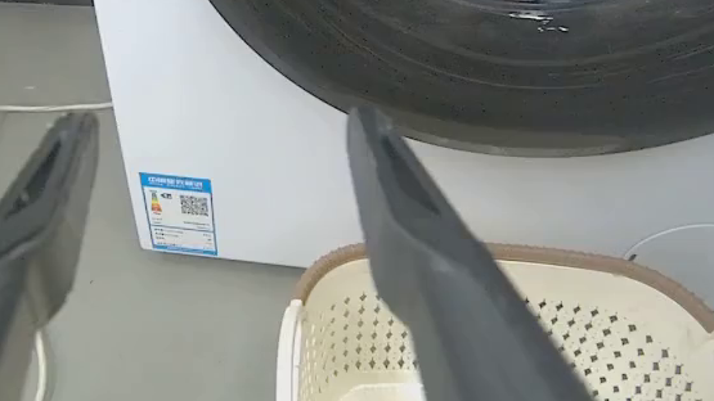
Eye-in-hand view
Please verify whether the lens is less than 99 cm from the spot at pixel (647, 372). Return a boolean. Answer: true
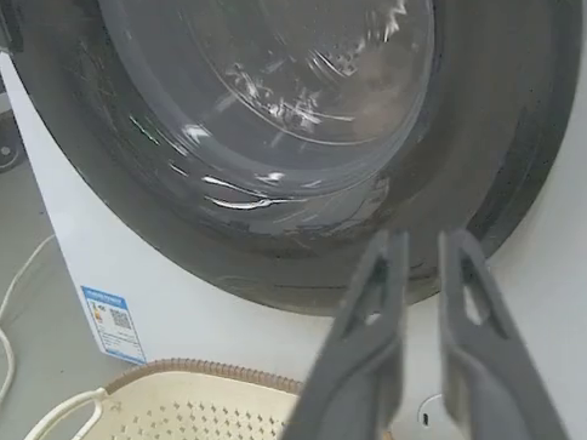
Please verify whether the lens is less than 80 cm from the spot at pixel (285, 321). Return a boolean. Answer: true
